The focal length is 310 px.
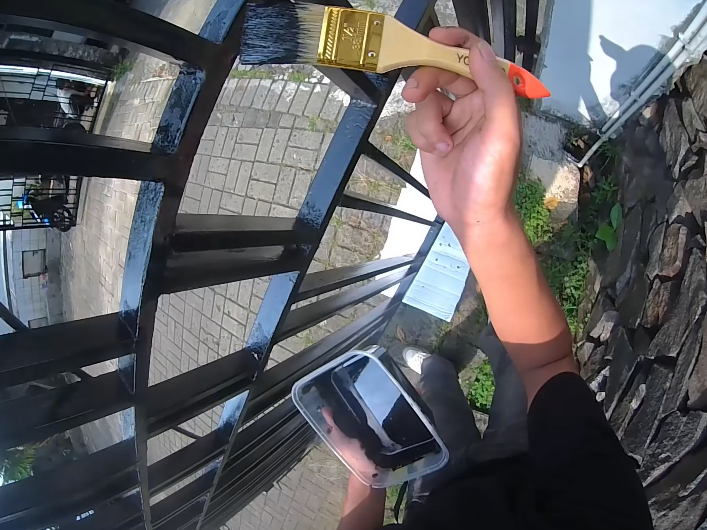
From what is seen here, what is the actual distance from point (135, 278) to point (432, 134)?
0.724 ft

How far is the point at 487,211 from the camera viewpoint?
181 mm

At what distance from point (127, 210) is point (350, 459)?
10.295ft

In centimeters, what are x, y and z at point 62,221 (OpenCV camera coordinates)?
(-446.9, -71.8, 317.6)

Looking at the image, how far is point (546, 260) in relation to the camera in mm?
1108

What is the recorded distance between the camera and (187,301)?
2000 mm

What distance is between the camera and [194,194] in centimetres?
193.4

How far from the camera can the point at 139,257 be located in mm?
172

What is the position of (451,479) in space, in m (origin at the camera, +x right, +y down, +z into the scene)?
(0.182, 0.377, 0.437)

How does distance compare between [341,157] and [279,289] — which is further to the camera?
[279,289]

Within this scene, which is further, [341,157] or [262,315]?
[262,315]

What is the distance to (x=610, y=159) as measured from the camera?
0.962 m

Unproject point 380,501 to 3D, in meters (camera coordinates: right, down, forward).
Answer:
(0.044, 0.331, 0.343)

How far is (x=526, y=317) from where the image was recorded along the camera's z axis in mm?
254

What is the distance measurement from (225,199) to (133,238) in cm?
177.4

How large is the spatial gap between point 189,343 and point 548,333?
7.768 ft

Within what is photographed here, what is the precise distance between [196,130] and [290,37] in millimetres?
76

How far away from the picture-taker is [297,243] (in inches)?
14.23

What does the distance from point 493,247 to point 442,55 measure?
133mm

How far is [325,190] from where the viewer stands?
0.340 meters
